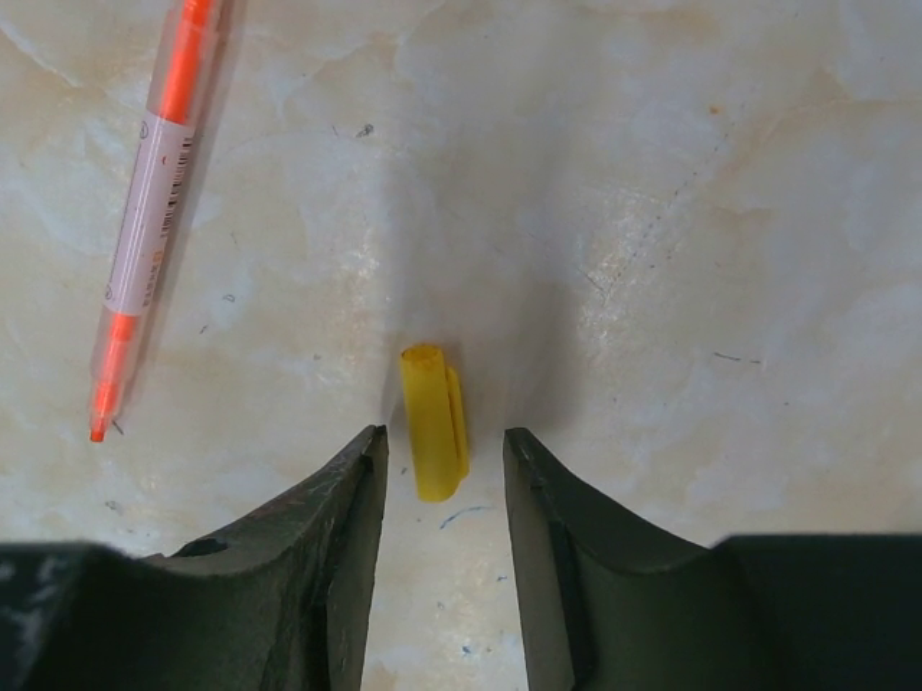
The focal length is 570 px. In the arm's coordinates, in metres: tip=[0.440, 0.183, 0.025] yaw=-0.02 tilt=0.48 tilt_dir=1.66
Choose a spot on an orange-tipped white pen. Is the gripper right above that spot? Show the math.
Orange-tipped white pen: at (190, 35)
Where the gripper would land: (446, 426)
Offset right in the image ≈ -0.051 m
Offset up in the image ≈ 0.090 m
Image right, in the arm's axes = (cos(yaw), sin(yaw)) = (cos(-0.02), sin(-0.02)) = (1.000, -0.020)
Image up, in the arm's axes = (-sin(yaw), cos(yaw)) = (0.020, 1.000)
Move = offset right × image right + offset up × image up = -0.051 × (1.000, -0.020) + 0.090 × (0.020, 1.000) = (-0.049, 0.091) m
Target = tip + move = (0.440, 0.183) + (-0.049, 0.091) = (0.391, 0.274) m
Length of the move = √((-0.049)² + 0.091²) = 0.103 m
Lined up (within 0.02 m)? 0.103 ≥ 0.02, so no
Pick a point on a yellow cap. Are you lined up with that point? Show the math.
Yellow cap: at (434, 402)
Where the gripper would land: (446, 426)
Offset right in the image ≈ -0.003 m
Offset up in the image ≈ 0.009 m
Image right, in the arm's axes = (cos(yaw), sin(yaw)) = (cos(-0.02), sin(-0.02)) = (1.000, -0.020)
Image up, in the arm's axes = (-sin(yaw), cos(yaw)) = (0.020, 1.000)
Move = offset right × image right + offset up × image up = -0.003 × (1.000, -0.020) + 0.009 × (0.020, 1.000) = (-0.003, 0.009) m
Target = tip + move = (0.440, 0.183) + (-0.003, 0.009) = (0.437, 0.192) m
Length of the move = √((-0.003)² + 0.009²) = 0.009 m
Lined up (within 0.02 m)? 0.009 < 0.02, so yes
